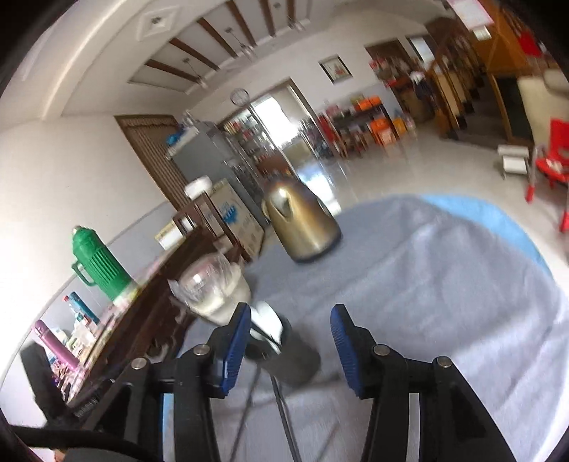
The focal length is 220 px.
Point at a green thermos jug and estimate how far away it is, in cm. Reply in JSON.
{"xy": [115, 281], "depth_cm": 59.3}
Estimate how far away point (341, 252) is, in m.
0.53
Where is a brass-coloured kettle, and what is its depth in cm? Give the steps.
Position in the image: (307, 230)
Edge pixels: (275, 180), (322, 253)
Apparent size = sqrt((322 - 275)^2 + (253 - 180)^2) = 87 px
True size ≈ 21.5 cm
Depth = focal length * true size / apparent size = 220 * 21.5 / 87 = 54.4 cm
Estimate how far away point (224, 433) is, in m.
0.27
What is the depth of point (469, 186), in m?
1.25
